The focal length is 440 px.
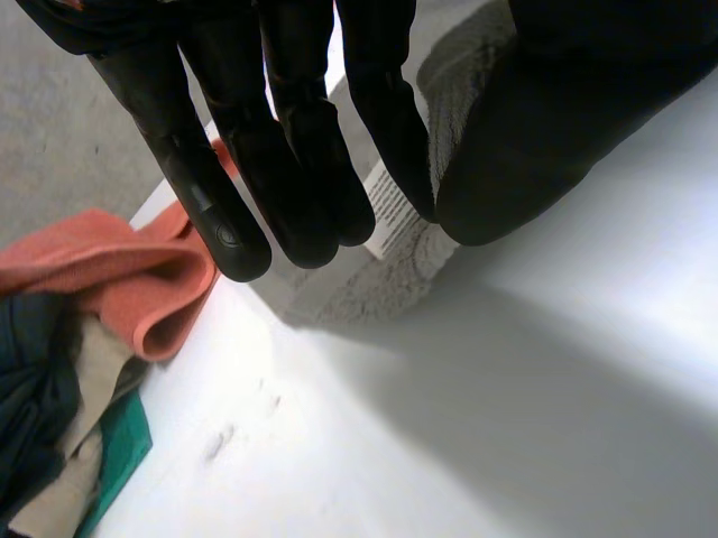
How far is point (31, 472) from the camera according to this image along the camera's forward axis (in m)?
0.29

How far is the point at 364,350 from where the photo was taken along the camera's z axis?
239 mm

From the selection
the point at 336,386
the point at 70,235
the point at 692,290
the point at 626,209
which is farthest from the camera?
the point at 70,235

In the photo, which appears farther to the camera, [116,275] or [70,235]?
[70,235]

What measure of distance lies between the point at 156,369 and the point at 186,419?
0.272ft

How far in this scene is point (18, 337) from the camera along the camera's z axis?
30.8cm

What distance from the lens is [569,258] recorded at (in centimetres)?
19.7

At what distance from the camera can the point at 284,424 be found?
0.24m

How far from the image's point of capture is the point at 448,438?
0.602 ft

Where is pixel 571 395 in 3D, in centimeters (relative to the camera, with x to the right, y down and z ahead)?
(8.0, 4.6, 16.5)

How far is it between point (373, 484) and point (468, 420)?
0.05 m

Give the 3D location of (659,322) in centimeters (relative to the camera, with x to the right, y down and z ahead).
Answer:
(11.1, 1.8, 16.2)

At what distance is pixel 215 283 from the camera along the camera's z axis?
38.6 centimetres

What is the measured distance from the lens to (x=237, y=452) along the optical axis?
25.6cm

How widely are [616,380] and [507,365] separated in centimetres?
4.0

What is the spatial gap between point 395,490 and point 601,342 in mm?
103

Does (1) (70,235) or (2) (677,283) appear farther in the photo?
(1) (70,235)

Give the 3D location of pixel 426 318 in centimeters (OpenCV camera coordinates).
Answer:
(3.4, 2.3, 22.3)

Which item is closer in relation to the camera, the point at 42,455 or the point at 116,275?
the point at 42,455

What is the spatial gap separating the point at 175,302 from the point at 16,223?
469 millimetres

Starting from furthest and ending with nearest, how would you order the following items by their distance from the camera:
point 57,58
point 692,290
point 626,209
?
point 57,58 → point 626,209 → point 692,290

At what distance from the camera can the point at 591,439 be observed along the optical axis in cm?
15.4

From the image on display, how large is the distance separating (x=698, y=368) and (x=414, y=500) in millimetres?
115
